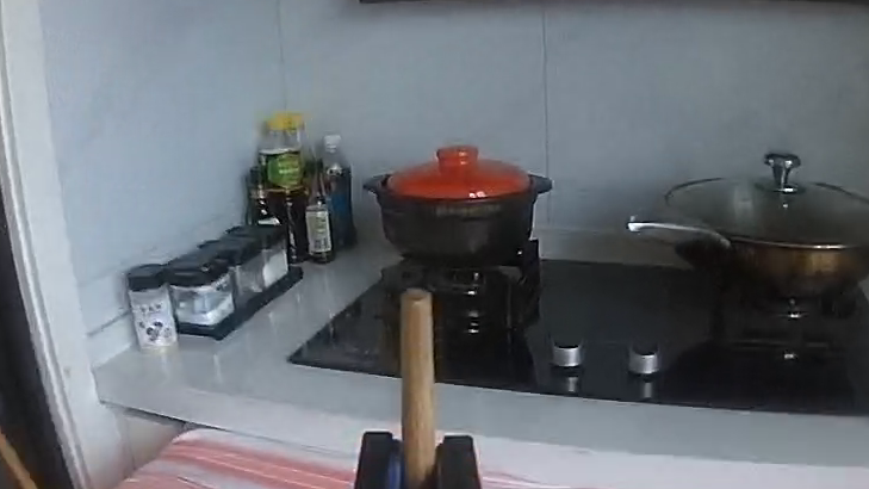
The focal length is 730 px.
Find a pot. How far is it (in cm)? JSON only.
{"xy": [461, 211], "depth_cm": 91.2}
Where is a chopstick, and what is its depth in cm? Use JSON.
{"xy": [415, 308], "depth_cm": 14.1}
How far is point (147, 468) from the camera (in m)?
0.76
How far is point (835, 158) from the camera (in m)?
1.02
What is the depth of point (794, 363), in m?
0.78
